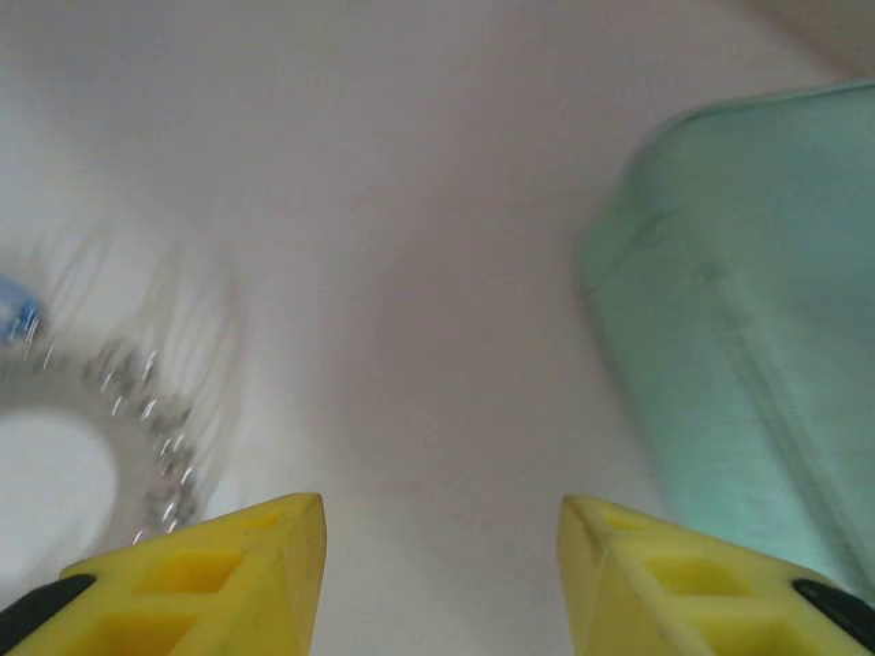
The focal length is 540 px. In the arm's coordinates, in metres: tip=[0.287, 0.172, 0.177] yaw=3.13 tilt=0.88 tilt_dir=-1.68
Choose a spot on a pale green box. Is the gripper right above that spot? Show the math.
Pale green box: at (752, 383)
Going straight down, the gripper lands at: (395, 542)
Error right in the image ≈ 0.130 m
Error up in the image ≈ 0.057 m
Image right, in the arm's axes = (cos(yaw), sin(yaw)) = (cos(3.13), sin(3.13)) = (-1.000, 0.012)
Image up, in the arm's axes = (-sin(yaw), cos(yaw)) = (-0.012, -1.000)
Move = error right · image right + error up · image up = 0.130 · (-1.000, 0.012) + 0.057 · (-0.012, -1.000) = (-0.131, -0.055) m
New position = tip + move = (0.287, 0.172) + (-0.131, -0.055) = (0.156, 0.117) m
Distance to move = √((-0.131)² + (-0.055)²) = 0.142 m
Lined up (within 0.02 m)? 0.142 ≥ 0.02, so no
